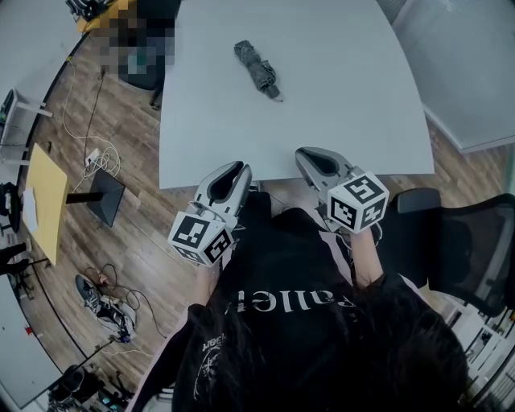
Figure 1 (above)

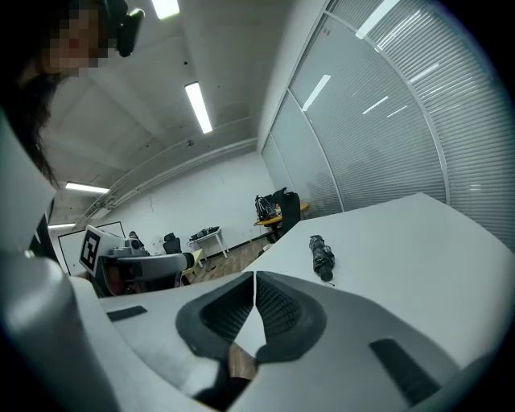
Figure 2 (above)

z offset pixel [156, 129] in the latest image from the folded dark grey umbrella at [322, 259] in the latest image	5.4 ft.
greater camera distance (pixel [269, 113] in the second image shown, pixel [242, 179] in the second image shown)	Pixel [242, 179] in the second image shown.
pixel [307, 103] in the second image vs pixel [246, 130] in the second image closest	Pixel [307, 103] in the second image.
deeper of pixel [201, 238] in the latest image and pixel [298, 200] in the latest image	Pixel [201, 238] in the latest image.
